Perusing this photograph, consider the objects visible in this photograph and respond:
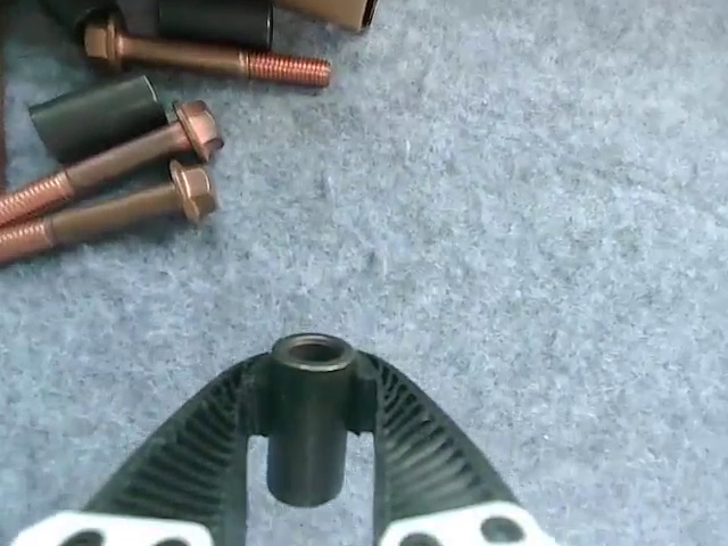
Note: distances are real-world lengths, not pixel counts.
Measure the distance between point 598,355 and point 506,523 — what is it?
0.112 metres

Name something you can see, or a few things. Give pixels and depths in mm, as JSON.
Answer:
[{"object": "sleeve", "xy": [308, 456], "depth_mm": 109}]

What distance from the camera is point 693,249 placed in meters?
0.184

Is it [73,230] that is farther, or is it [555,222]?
[555,222]

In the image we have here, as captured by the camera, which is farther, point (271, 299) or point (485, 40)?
point (485, 40)

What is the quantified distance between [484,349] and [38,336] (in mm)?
132

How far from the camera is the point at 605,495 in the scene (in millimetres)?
163

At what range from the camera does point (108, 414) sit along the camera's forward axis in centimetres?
14.6

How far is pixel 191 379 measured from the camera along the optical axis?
15.1cm

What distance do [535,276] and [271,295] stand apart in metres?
0.087

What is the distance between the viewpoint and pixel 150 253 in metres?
0.156

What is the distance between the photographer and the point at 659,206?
18.5 cm

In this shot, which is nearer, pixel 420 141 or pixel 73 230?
pixel 73 230

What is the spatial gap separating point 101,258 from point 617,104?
0.601 feet

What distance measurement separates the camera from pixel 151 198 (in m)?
0.148

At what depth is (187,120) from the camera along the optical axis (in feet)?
0.492

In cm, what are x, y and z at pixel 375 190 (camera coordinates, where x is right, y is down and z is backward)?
(0.6, -2.4, -17.1)

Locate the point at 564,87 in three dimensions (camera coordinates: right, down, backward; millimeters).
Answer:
(75, -64, -188)
